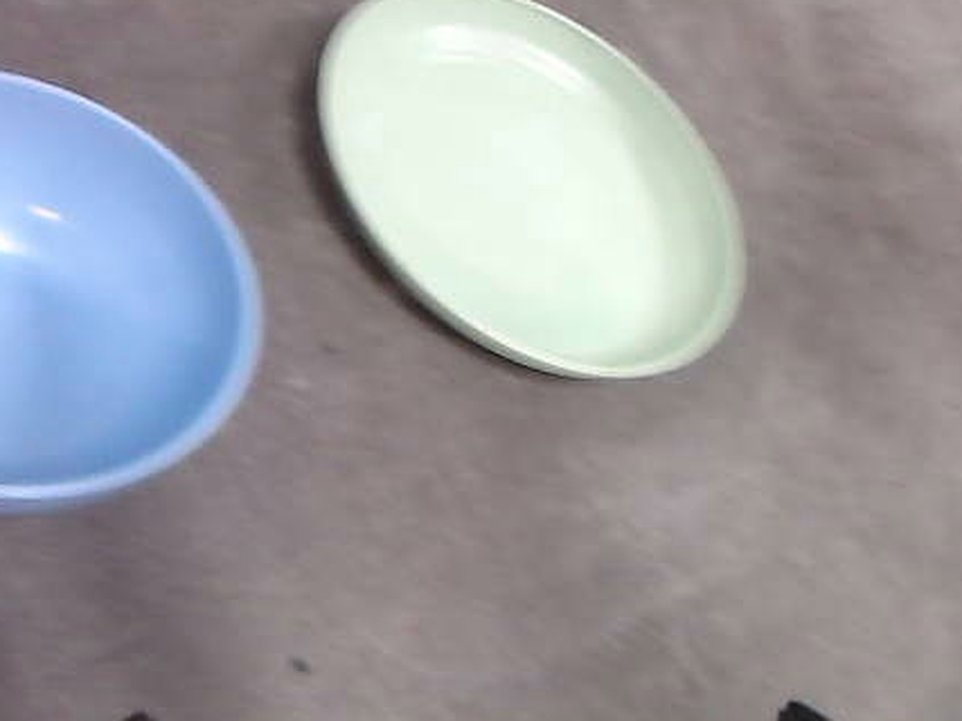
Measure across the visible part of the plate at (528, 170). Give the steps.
Actual size ≈ 20.6 cm
Opposite edges: (352, 7), (699, 355)
Size in the image = sqrt((699 - 352)^2 + (355 - 7)^2) = 491 px
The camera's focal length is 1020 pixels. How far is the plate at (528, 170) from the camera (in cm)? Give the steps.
Depth = focal length * actual size / size in the image = 1020 * 20.6 / 491 = 42.8 cm
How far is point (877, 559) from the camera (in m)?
0.47
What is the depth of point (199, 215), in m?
0.33
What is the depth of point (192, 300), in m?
0.34
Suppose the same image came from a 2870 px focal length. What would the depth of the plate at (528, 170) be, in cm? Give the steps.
Depth = focal length * actual size / size in the image = 2870 * 20.6 / 491 = 120.4 cm
